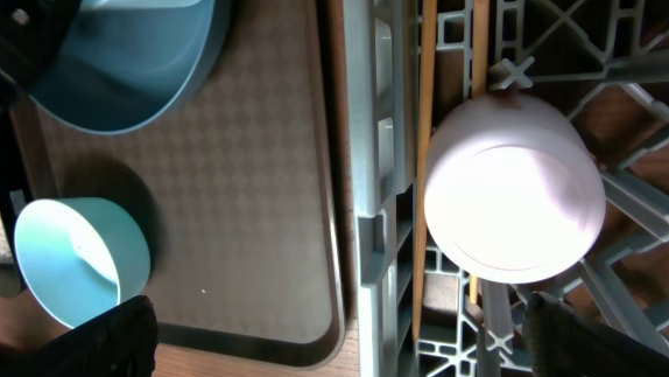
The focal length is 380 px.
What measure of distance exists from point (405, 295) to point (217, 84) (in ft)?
0.641

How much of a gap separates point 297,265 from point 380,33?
0.616 ft

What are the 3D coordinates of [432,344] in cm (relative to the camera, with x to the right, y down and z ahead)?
(6.6, 10.5, 25.3)

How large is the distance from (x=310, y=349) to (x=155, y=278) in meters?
0.157

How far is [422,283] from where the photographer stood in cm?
23.7

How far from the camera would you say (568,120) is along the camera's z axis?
170 millimetres

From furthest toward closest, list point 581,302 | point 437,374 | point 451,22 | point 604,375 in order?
point 437,374 > point 581,302 > point 451,22 > point 604,375

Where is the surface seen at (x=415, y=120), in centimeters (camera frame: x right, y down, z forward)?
(4.5, -3.8, 21.1)

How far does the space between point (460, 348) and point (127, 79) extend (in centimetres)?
31.1

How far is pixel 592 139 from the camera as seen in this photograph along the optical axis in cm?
20.5

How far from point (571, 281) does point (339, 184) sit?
0.487ft

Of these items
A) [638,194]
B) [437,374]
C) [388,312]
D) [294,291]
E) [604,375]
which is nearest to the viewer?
[604,375]

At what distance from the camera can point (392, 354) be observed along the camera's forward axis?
0.645 ft

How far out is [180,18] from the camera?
10.40 inches

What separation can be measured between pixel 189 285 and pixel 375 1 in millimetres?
282

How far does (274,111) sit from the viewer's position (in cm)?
26.2

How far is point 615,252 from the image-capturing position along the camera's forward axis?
0.665ft

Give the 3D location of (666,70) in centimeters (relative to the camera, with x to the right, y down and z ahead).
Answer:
(11.3, -4.0, 12.9)

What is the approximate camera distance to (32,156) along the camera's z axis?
13.50 inches

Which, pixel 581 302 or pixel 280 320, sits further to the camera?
pixel 280 320

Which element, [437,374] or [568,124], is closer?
[568,124]

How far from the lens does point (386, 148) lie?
17.0 centimetres
